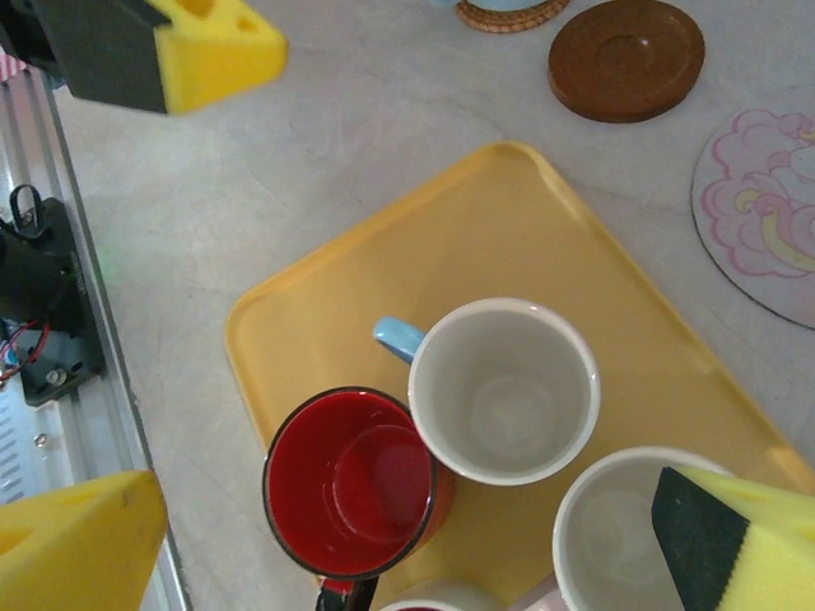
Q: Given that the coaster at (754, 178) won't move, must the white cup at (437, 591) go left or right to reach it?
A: right
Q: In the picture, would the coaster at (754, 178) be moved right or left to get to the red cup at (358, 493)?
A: left
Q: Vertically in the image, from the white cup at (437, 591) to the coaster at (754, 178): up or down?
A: up
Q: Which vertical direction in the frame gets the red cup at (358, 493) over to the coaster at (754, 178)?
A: up
